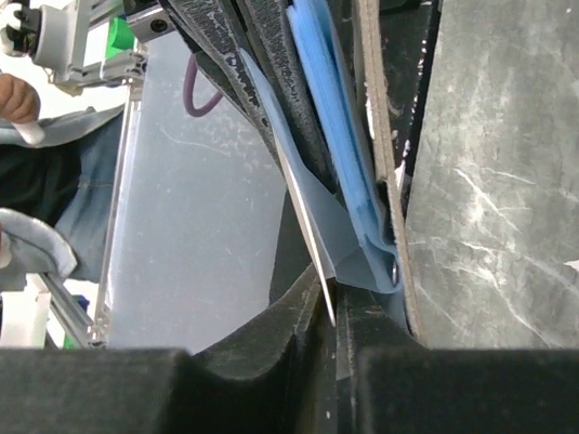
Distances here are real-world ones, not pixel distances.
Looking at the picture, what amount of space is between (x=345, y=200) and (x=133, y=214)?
0.591 meters

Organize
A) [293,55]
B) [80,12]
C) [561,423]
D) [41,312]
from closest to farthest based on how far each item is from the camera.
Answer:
[561,423] → [293,55] → [80,12] → [41,312]

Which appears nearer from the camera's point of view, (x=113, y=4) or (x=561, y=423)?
(x=561, y=423)

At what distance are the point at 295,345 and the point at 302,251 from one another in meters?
0.279

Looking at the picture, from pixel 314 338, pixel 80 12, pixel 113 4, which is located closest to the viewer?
pixel 314 338

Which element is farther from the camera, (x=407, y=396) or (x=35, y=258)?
(x=35, y=258)

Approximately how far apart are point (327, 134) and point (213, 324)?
38.0cm

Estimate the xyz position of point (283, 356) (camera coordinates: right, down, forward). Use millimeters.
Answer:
(-1, 22, 75)

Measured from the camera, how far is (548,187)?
21.8 centimetres

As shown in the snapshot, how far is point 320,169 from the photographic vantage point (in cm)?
12.9

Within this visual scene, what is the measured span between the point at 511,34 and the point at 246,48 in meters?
0.184

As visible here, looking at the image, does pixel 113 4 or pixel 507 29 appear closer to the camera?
pixel 507 29

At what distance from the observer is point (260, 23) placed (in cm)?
12.1

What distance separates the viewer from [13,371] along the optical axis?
0.035 meters

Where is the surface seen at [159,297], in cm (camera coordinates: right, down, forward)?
(-15.0, 9.4, 57.5)

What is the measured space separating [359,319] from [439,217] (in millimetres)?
191

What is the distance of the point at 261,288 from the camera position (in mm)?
404

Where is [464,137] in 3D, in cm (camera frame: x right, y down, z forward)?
(10.1, -4.5, 26.0)

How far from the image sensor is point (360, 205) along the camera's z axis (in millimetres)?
118

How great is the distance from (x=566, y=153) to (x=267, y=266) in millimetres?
251

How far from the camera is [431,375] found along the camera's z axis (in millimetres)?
31

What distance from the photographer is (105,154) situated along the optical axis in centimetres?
99.3

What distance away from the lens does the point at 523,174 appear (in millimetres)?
229
